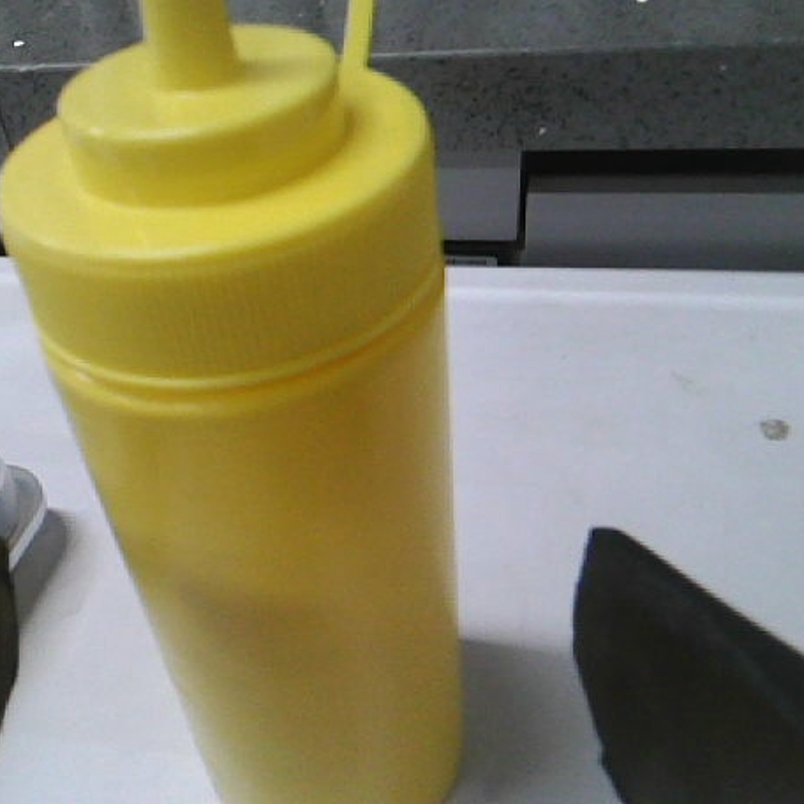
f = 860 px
Q: in the cam frame, jaws up or down toward the bottle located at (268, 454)
A: Up.
